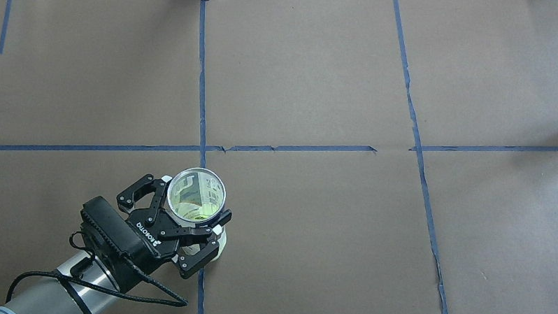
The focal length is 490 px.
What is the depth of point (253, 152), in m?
0.894
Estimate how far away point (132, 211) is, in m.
0.634
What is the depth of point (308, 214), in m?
0.856
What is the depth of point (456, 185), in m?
0.876
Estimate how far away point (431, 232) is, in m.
0.848
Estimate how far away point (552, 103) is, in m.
0.937
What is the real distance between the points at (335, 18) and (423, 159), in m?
0.345
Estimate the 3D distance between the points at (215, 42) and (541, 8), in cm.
68.6
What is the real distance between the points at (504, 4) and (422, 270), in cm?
62.3
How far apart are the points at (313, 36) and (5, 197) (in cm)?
66.8
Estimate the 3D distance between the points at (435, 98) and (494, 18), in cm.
25.5
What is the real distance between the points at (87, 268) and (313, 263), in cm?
40.8
